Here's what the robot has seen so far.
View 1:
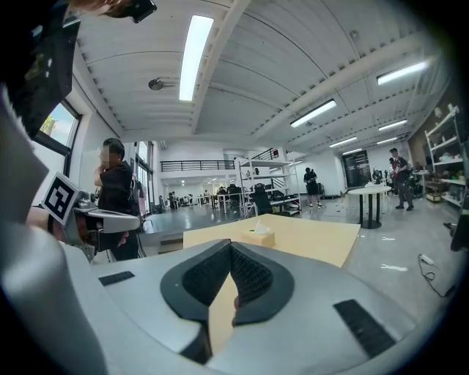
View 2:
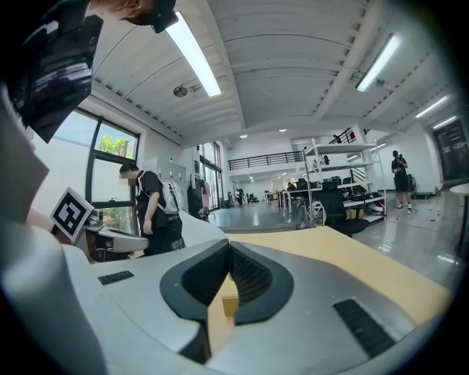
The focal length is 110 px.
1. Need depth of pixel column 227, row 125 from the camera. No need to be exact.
2.5 meters
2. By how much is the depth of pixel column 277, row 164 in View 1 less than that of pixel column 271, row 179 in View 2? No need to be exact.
1.5 meters
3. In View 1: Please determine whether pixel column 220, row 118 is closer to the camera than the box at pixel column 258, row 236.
no
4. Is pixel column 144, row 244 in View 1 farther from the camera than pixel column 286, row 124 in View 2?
no
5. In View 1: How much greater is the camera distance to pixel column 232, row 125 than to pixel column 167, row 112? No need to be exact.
0.9 meters
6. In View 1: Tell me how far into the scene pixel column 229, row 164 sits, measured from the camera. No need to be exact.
5.0 meters
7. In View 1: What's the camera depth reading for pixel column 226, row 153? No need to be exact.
5.1 meters
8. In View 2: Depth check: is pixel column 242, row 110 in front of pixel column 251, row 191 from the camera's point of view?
yes
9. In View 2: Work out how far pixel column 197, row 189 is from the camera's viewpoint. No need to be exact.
3.2 meters
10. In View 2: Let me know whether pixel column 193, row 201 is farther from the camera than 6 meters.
no
